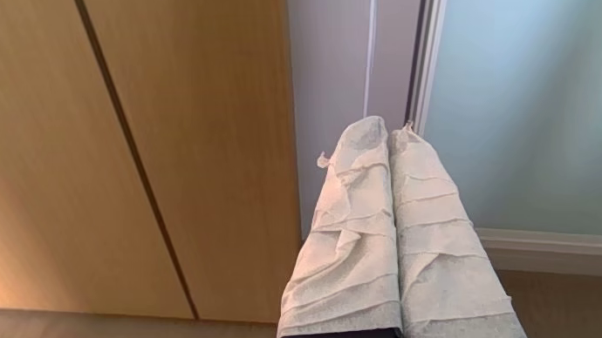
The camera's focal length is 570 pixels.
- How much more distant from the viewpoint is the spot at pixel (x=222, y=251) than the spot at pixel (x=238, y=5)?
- approx. 27cm
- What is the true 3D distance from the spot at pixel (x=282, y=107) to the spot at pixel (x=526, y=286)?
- approx. 58cm
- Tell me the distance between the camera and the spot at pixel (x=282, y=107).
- approx. 51cm
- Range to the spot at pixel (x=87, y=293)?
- approx. 81cm
